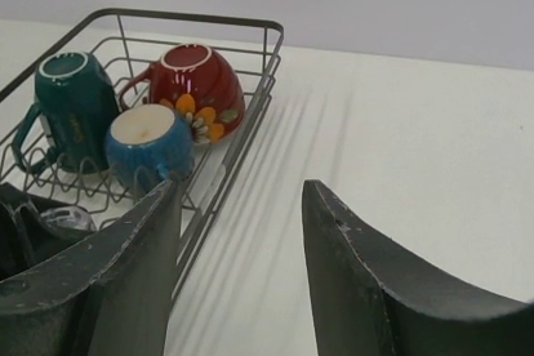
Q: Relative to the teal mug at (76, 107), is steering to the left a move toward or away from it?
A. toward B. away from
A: A
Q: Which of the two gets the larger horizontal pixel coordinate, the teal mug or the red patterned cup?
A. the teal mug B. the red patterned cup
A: B
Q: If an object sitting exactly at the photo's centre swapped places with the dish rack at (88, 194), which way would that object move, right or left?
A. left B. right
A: A
